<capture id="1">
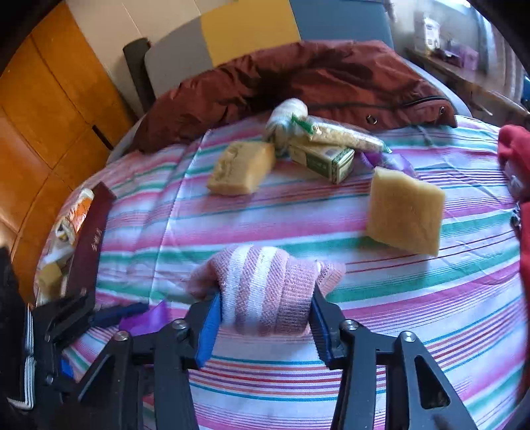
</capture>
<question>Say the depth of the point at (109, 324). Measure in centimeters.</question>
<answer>11.7 centimeters</answer>
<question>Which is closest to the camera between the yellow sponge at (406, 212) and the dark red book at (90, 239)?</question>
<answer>The yellow sponge</answer>
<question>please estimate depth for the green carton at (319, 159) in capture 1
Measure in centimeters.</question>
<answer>19.1 centimeters</answer>
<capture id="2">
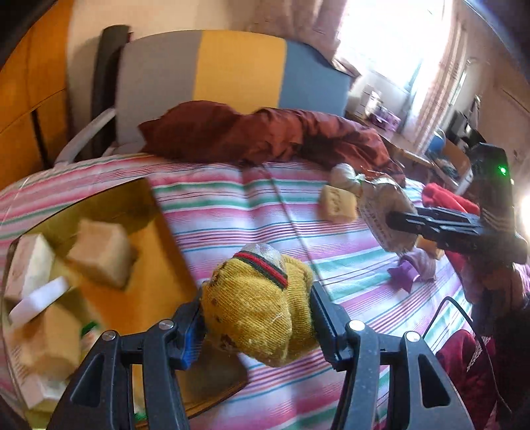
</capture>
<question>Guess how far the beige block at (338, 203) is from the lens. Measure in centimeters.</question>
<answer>32.0 centimeters</answer>
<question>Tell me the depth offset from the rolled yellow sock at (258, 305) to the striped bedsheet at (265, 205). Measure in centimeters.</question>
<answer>23.8 centimeters</answer>
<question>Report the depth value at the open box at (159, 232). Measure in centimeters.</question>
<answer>24.7 centimeters</answer>
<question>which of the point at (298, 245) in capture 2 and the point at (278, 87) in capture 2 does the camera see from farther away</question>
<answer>The point at (278, 87) in capture 2</answer>
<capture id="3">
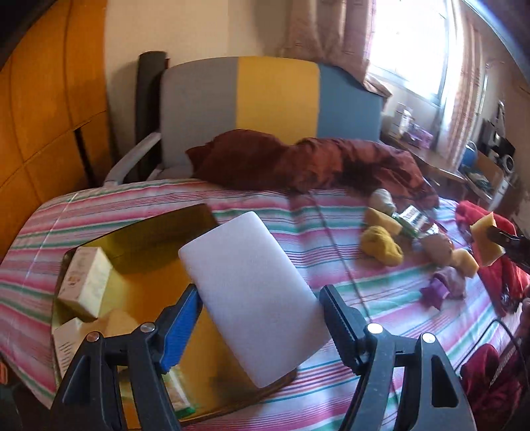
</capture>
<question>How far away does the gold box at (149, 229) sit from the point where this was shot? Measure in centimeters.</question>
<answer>28.8 centimeters</answer>
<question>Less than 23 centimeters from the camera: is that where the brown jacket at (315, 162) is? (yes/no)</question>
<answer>No</answer>
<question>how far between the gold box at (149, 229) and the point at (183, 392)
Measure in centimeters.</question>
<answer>23.9 centimeters</answer>
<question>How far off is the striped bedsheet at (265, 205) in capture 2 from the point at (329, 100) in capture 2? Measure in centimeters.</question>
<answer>84.6 centimeters</answer>
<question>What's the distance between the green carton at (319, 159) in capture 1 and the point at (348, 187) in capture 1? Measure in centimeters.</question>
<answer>4.1 centimeters</answer>
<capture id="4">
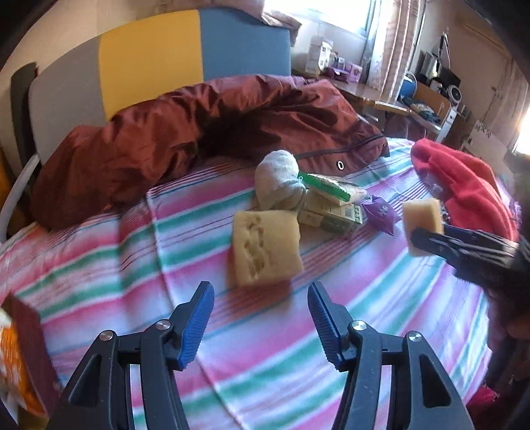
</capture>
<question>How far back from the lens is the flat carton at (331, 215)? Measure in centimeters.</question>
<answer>20.6 centimeters</answer>
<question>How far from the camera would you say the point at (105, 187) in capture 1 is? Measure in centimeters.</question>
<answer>30.4 centimeters</answer>
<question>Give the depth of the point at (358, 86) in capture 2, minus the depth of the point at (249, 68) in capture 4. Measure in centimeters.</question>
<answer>31.9 centimeters</answer>
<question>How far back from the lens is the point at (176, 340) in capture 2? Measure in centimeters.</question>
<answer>6.9 centimeters</answer>
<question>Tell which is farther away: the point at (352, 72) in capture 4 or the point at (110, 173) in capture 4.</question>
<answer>The point at (352, 72) in capture 4</answer>
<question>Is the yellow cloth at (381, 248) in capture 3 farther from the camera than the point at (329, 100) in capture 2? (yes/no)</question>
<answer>No</answer>
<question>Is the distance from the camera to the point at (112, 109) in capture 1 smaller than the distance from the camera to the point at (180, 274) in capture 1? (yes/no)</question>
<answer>No</answer>
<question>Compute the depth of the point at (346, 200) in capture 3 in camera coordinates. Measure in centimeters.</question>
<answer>42.5 centimeters</answer>
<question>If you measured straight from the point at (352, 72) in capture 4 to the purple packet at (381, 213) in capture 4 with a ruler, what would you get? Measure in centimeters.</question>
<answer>116.7 centimeters</answer>
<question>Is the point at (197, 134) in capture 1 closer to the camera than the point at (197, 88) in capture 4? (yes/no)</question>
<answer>No</answer>
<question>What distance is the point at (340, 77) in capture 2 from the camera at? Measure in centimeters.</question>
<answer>73.5 centimeters</answer>
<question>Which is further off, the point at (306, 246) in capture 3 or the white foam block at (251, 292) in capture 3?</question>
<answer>The point at (306, 246) in capture 3</answer>
